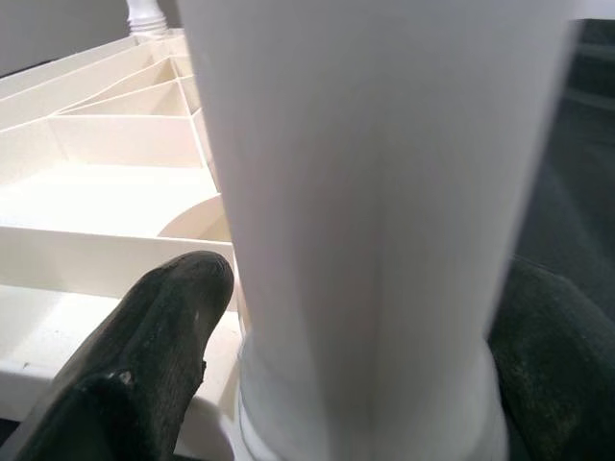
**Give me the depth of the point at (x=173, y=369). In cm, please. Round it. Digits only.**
7

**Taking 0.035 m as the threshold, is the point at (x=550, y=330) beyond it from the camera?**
Yes

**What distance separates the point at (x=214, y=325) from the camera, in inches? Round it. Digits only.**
3

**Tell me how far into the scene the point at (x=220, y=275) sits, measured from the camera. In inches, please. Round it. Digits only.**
3

